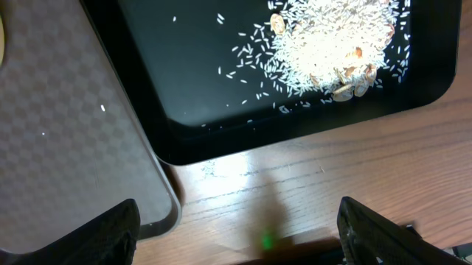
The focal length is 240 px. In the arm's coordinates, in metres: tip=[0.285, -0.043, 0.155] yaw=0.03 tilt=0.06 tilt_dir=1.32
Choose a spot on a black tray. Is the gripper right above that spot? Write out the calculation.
Black tray: at (179, 93)
Spot straight below the gripper: (232, 106)
Error right in the image ≈ -0.054 m
Error up in the image ≈ 0.015 m
Image right, in the arm's axes = (cos(yaw), sin(yaw)) = (cos(0.03), sin(0.03)) = (1.000, 0.030)
Image up, in the arm's axes = (-sin(yaw), cos(yaw)) = (-0.030, 1.000)
Move = error right × image right + error up × image up = -0.054 × (1.000, 0.030) + 0.015 × (-0.030, 1.000) = (-0.054, 0.013) m
Target = tip + move = (0.285, -0.043) + (-0.054, 0.013) = (0.231, -0.030) m
Length of the move = √((-0.054)² + 0.013²) = 0.056 m
Lined up (within 0.02 m)? 0.056 ≥ 0.02, so no
